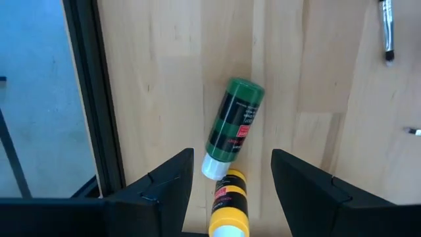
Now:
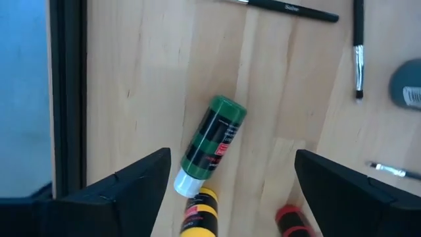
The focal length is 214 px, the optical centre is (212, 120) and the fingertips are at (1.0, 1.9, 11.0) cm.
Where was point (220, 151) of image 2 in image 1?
[242, 133]
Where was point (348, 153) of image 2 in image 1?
[383, 120]
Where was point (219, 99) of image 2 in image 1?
[235, 81]
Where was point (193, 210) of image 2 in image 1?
[222, 192]
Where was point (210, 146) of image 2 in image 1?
[232, 129]
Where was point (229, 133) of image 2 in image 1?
[248, 114]
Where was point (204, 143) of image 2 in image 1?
[225, 127]
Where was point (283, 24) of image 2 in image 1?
out of view
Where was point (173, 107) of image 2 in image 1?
[192, 95]
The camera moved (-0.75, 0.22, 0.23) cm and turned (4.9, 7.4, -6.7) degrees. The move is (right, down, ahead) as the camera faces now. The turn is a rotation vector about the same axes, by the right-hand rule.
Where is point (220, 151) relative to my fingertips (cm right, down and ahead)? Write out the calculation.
Match in image 1: (242, 133)
Lens distortion: small
Corrected for the turn = (242, 133) rotated by (-4.9, -7.4, 6.7) degrees = (212, 153)
Parallax in x = 212 - 220 = -8 px, too small to triangulate
Depth ≈ 19.2 cm
Right of the camera = (x - centre x) · depth / focal length = (220 - 212) · 19.2 / 214 = 0.7 cm
Down from the camera = (y - centre y) · depth / focal length = (151 - 120) · 19.2 / 214 = 2.8 cm
Offset = (right, down, depth) - fingertips = (0.7, 2.8, 19.2) - (1.0, 1.9, 11.0) = (-0.3, 0.9, 8.2) cm
Between the fingers? no
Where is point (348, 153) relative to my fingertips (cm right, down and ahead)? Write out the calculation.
Match in image 1: (383, 120)
Lens distortion: small
Corrected for the turn = (383, 120) rotated by (-4.9, -7.4, 6.7) degrees = (341, 154)
Parallax in x = 341 - 348 = -7 px, too small to triangulate
Depth ≈ 22.1 cm
Right of the camera ≈ 14.3 cm
Down from the camera ≈ 3.4 cm
Offset = (right, down, depth) - fingertips = (14.3, 3.4, 22.1) - (1.0, 1.9, 11.0) = (13.3, 1.5, 11.1) cm
Between the fingers? no
